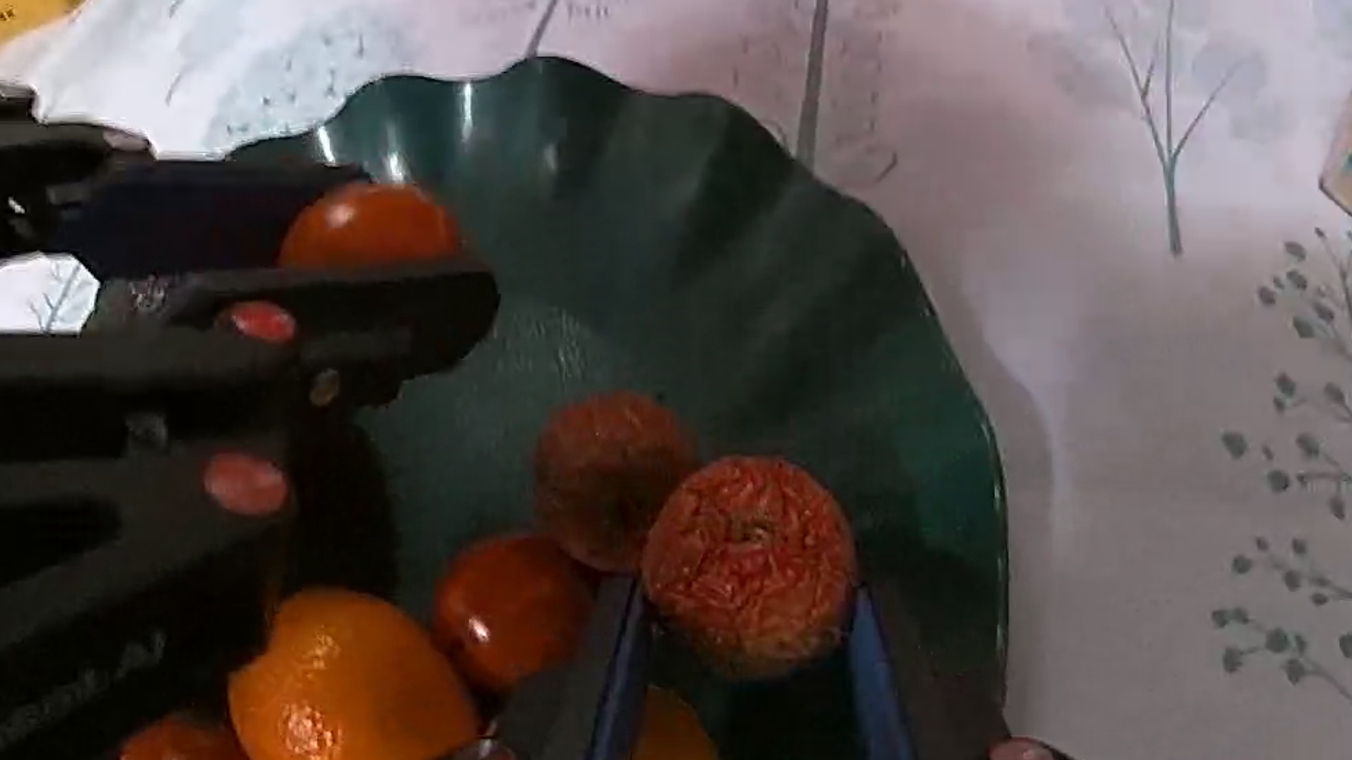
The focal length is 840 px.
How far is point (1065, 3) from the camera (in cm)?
21.5
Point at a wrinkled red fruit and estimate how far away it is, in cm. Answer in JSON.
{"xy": [752, 562], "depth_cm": 10.9}
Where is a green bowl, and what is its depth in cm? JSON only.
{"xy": [883, 317], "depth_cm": 15.2}
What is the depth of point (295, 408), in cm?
7.7
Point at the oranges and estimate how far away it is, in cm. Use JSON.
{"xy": [352, 717], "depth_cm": 10.7}
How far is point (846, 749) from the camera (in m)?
0.125
